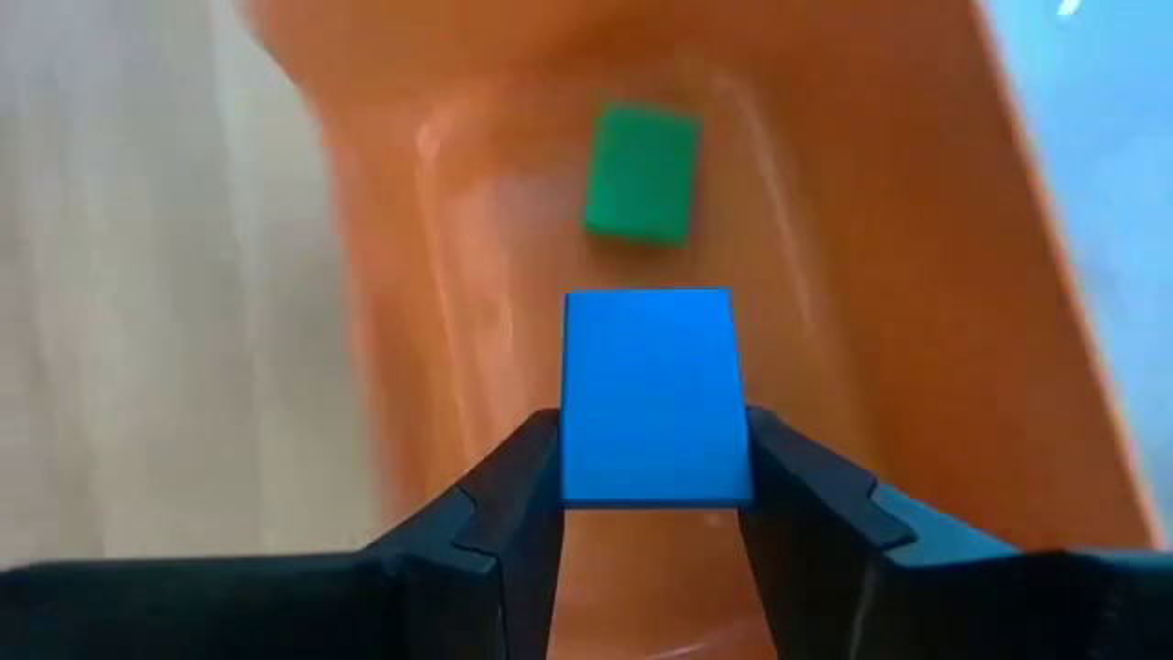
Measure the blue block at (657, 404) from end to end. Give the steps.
Real size: about 3.7 cm
Edge pixels: (657, 290), (657, 506)
Apparent size = 506 - 290 = 216 px
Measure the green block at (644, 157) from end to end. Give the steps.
Real size: about 3.8 cm
Edge pixels: (633, 239), (652, 106)
Apparent size = sqrt((652 - 633)^2 + (239 - 106)^2) = 134 px
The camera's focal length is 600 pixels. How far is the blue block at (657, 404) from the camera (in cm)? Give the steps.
Depth = focal length * real size / apparent size = 600 * 3.7 / 216 = 10.3 cm
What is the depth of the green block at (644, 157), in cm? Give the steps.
Depth = focal length * real size / apparent size = 600 * 3.8 / 134 = 17.0 cm
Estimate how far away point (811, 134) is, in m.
0.171
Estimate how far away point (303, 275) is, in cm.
17.9
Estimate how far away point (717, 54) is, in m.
0.181
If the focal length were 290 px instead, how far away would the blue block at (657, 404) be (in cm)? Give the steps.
Depth = focal length * real size / apparent size = 290 * 3.7 / 216 = 5.0 cm
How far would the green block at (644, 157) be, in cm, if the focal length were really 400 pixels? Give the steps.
Depth = focal length * real size / apparent size = 400 * 3.8 / 134 = 11.3 cm
